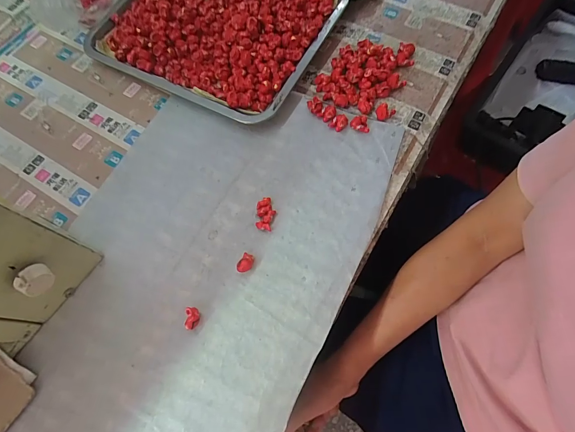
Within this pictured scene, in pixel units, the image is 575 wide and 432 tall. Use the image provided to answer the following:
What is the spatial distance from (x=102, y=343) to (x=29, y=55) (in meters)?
0.446

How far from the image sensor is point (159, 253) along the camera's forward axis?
353 mm

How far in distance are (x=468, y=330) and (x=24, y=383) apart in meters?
0.444

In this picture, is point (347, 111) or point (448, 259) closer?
point (448, 259)

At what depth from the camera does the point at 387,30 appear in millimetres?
455

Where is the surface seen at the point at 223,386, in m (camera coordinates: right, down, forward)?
(-0.058, 0.156, 0.298)

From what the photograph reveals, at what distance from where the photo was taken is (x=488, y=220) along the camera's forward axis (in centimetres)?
34.2

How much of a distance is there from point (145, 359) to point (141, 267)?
0.092m

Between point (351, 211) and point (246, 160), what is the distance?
13.9 cm

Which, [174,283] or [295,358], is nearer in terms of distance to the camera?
[295,358]

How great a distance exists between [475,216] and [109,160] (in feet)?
1.426

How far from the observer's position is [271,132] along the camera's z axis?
15.88 inches

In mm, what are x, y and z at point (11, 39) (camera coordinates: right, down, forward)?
(-421, -268, 496)

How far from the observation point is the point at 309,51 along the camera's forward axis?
0.416 m

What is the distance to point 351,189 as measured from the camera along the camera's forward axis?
0.370m

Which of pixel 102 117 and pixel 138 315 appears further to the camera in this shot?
pixel 102 117

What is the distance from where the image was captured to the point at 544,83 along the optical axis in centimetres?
71.8

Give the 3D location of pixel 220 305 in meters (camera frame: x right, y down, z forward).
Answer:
(-0.067, 0.090, 0.328)

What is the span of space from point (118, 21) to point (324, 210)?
0.413 m

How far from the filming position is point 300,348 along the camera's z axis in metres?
0.309

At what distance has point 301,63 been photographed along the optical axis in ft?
1.364
